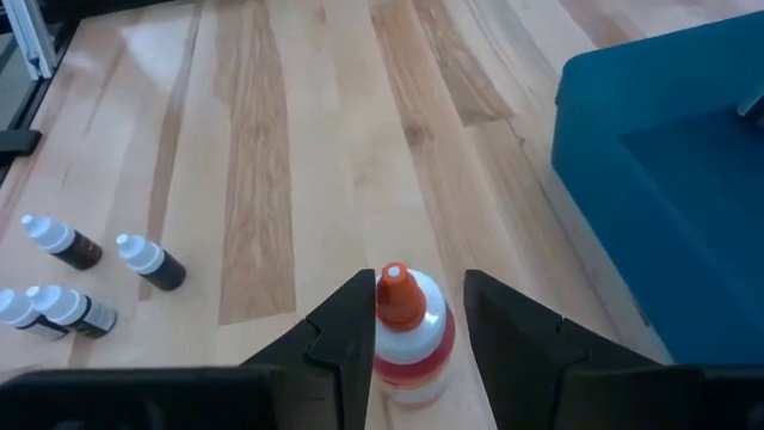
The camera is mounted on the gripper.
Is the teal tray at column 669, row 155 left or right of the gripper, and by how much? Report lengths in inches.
right by 7.0 inches
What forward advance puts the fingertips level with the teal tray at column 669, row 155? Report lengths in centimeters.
15.4 centimeters
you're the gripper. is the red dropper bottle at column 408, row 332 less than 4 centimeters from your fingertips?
yes
